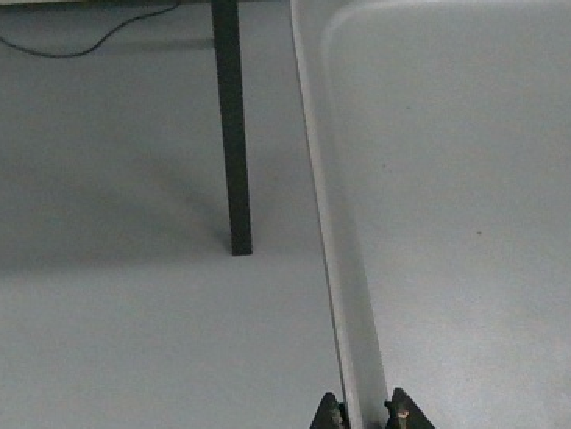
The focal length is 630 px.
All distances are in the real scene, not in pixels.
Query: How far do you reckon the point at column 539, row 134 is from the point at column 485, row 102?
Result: 1.4 cm.
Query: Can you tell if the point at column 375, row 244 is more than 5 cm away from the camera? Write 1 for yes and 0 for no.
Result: 1
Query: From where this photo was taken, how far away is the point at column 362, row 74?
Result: 14.8 cm.
